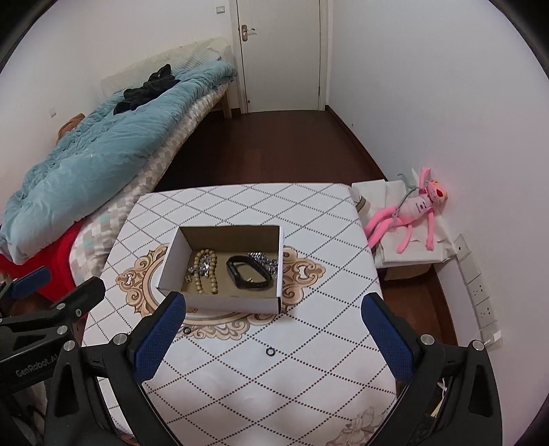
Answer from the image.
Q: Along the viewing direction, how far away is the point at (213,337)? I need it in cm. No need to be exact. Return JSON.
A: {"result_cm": 29}
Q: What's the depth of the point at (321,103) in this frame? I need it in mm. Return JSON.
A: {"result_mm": 1983}
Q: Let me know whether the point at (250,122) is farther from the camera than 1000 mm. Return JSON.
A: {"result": true}
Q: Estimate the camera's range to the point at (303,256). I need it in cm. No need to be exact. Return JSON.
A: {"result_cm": 37}
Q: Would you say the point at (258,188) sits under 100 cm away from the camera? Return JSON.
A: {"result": true}
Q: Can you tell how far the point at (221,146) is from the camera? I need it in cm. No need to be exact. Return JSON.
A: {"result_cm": 157}
